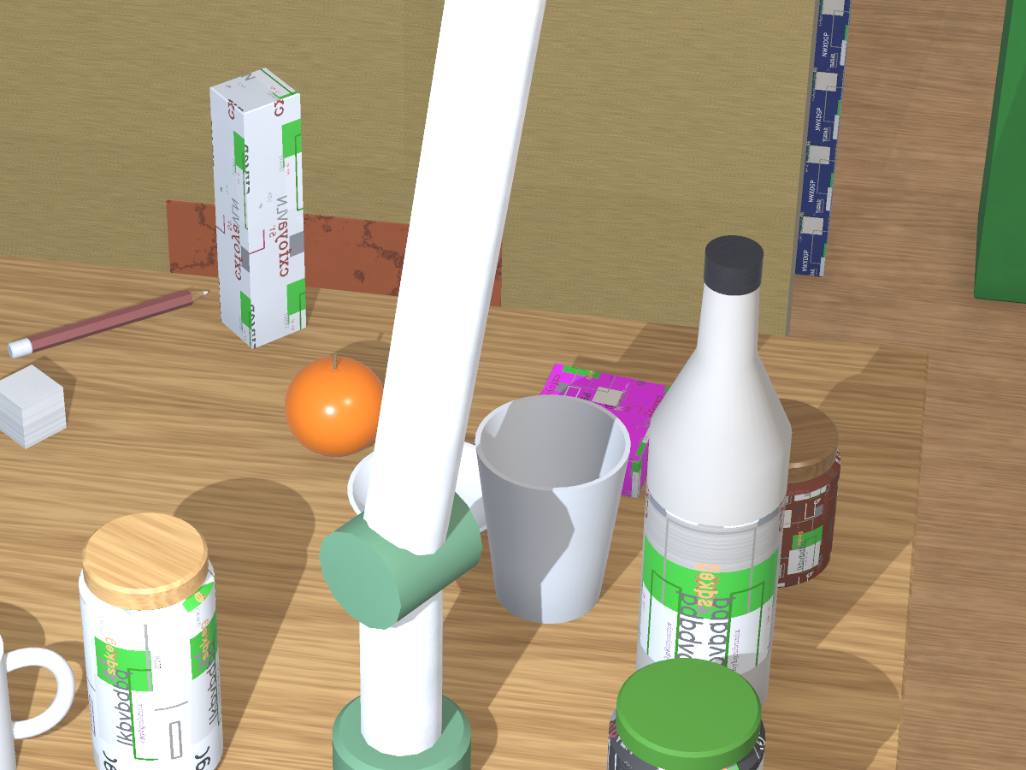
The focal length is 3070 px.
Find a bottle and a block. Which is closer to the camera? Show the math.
Bottle: at (716, 487), depth: about 161.8 cm
Block: at (31, 406), depth: about 190.3 cm
Depths: 161.8 < 190.3
Closer to the camera: bottle
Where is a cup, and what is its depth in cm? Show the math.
Pixel: (546, 524)
Edge pixels: (546, 394), (577, 617)
Size in the image = sqrt((577 - 546)^2 + (617 - 394)^2) = 225 px
True size: about 13.2 cm
Distance = focal length * true size / size in the image = 3070 * 13.2 / 225 = 180.1 cm
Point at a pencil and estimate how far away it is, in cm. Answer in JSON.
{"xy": [103, 322], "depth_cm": 201.0}
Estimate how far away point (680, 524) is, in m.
1.641
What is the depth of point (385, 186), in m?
3.100
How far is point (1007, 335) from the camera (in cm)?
340.5
